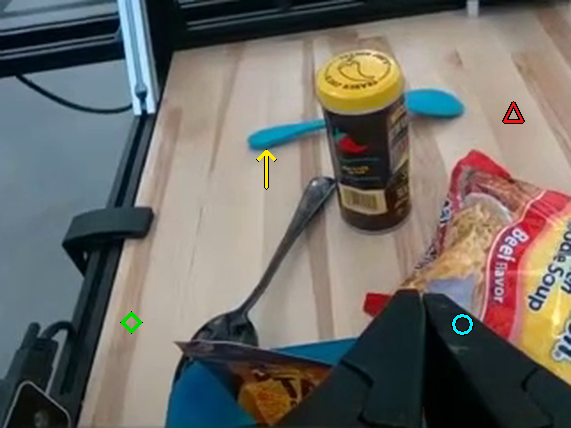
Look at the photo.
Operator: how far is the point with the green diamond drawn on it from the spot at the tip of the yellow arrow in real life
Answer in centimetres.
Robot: 17.1 cm.
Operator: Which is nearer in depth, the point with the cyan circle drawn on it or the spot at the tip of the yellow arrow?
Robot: The point with the cyan circle drawn on it.
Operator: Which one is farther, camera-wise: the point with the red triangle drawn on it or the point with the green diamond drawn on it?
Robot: The point with the red triangle drawn on it.
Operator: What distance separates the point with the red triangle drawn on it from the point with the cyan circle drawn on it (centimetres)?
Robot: 40.1 cm.
